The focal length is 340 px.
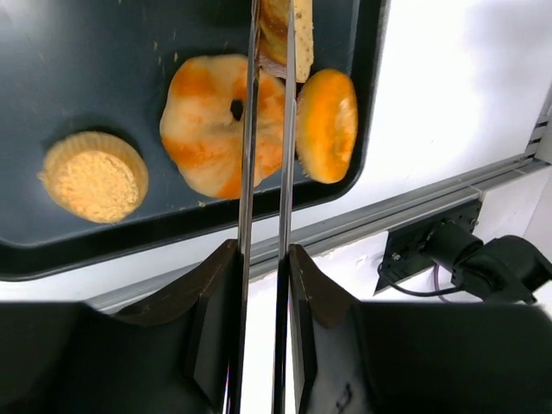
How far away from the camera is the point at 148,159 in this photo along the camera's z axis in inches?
10.58

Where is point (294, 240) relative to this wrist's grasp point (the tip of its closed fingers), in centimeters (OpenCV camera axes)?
(2.8, 1.8, 24.6)

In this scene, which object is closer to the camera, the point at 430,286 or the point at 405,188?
the point at 405,188

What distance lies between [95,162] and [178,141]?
0.184ft

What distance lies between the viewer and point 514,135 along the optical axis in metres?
0.509

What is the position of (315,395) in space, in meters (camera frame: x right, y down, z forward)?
(0.008, 0.036, 0.066)

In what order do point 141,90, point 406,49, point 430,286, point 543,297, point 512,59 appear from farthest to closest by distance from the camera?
point 430,286
point 512,59
point 543,297
point 406,49
point 141,90

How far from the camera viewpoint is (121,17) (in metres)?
0.217

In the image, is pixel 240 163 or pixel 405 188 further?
pixel 405 188

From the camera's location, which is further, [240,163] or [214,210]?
[214,210]

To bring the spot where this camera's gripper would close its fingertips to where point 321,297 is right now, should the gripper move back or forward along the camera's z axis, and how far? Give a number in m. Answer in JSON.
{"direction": "back", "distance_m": 0.065}

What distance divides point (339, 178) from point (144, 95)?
174mm

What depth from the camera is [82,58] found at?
0.714ft

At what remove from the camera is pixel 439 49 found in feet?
1.171

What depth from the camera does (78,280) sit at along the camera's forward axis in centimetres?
29.1

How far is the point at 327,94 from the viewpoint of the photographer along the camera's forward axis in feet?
0.867

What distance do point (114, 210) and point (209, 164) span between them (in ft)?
0.242

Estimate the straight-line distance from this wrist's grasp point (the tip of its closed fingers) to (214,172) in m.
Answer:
0.119

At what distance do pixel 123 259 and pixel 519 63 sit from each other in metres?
0.523

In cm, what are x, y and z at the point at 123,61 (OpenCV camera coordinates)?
(-10.4, -10.1, 22.9)

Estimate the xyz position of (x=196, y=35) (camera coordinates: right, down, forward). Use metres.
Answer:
(-0.058, -0.126, 0.242)

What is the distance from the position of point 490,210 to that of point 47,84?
2.032 ft

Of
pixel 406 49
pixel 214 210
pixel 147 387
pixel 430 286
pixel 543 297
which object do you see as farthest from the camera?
pixel 430 286

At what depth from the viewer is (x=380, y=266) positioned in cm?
48.7

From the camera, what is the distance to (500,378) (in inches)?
1.16

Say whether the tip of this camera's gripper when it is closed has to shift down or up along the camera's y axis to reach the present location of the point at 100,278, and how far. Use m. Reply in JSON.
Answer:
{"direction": "down", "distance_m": 0.044}

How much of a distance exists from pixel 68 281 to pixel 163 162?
0.432ft
